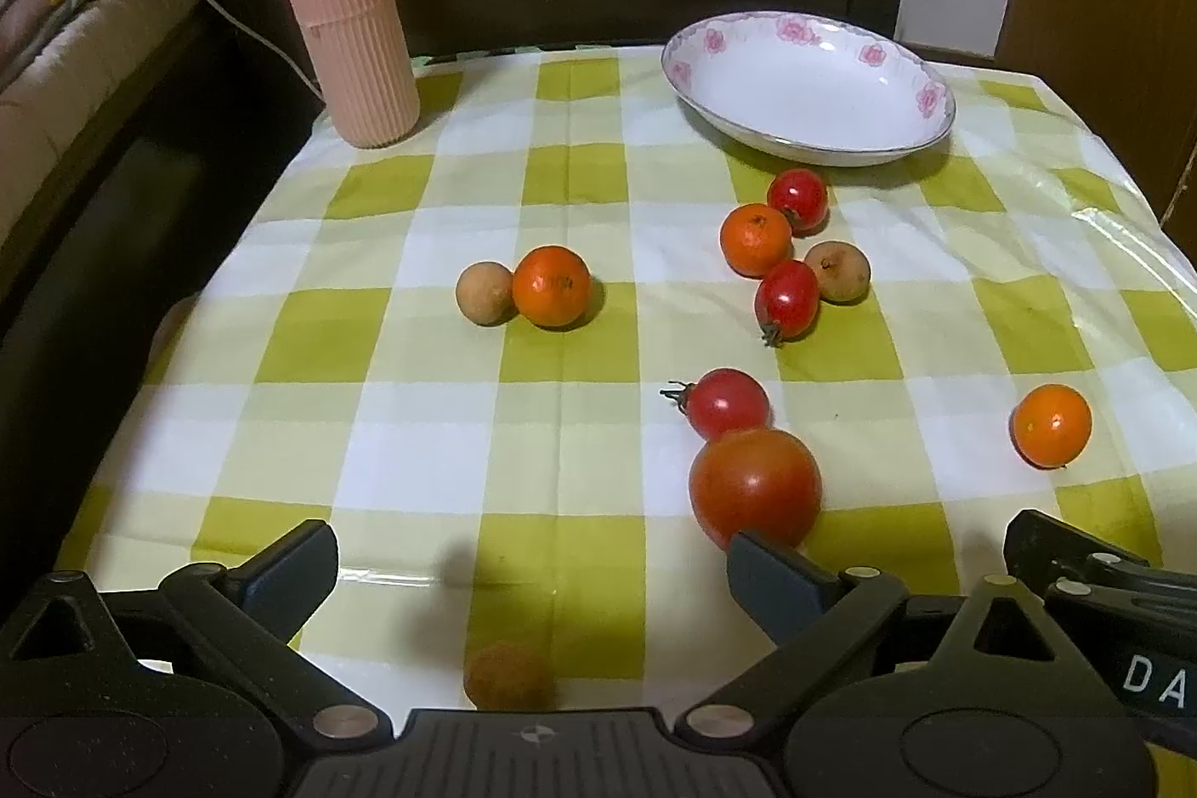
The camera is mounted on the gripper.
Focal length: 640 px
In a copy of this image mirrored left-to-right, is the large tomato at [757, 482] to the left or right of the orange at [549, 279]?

left

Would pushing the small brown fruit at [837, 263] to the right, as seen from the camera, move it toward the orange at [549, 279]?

no

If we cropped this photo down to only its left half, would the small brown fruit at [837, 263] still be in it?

no

